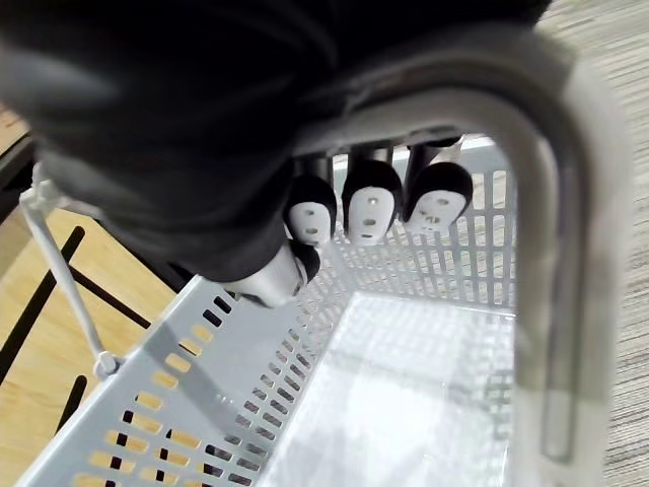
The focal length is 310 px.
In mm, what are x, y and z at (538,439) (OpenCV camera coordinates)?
(45, 37, 61)

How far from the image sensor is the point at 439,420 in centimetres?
28.4

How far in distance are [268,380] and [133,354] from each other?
136 millimetres

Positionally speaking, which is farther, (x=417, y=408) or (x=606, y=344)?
(x=417, y=408)

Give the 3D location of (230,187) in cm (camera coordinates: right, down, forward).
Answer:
(-1.7, -1.4, 6.2)

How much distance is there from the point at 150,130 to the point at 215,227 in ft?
0.080

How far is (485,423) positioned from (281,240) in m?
0.284

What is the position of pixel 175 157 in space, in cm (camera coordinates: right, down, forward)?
(-2.5, -1.7, 5.4)

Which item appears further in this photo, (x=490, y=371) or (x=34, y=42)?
(x=490, y=371)

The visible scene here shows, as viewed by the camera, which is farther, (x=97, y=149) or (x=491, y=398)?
(x=491, y=398)

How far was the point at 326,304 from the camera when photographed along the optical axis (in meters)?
0.368

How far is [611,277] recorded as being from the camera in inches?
1.83

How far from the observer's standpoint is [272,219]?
0.076 meters

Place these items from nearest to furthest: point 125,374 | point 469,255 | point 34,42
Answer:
1. point 34,42
2. point 125,374
3. point 469,255

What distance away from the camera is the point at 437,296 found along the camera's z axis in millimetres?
341

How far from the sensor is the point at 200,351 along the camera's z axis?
0.803ft

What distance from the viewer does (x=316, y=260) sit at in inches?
4.99

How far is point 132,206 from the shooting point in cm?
6.0

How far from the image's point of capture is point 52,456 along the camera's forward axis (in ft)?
0.570

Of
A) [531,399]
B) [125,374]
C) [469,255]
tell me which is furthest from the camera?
[469,255]

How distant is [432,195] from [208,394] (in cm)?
24.1

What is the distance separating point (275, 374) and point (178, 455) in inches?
4.15

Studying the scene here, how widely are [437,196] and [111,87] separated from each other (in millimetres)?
92
